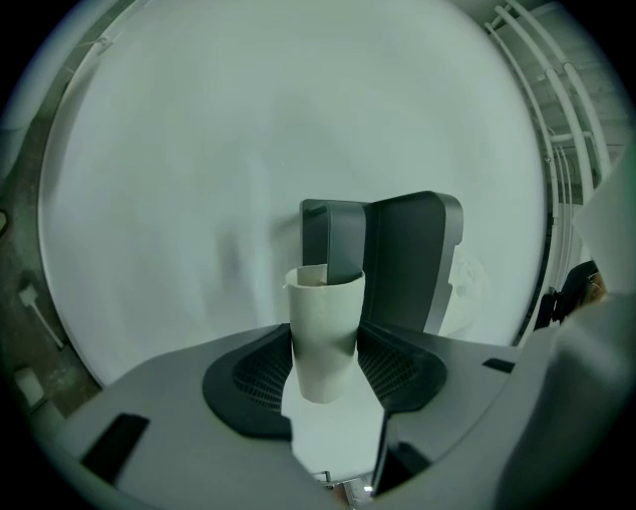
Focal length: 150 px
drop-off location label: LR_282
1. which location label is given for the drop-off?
The drop-off location label is LR_282.
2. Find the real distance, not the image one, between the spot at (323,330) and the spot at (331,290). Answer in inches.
0.9
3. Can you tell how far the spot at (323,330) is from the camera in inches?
2.8
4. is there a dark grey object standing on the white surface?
Yes, a dark grey object is standing on the white surface.
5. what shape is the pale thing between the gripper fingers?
roughly cylindrical, slightly tapered
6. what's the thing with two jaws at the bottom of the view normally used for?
gripping and holding objects
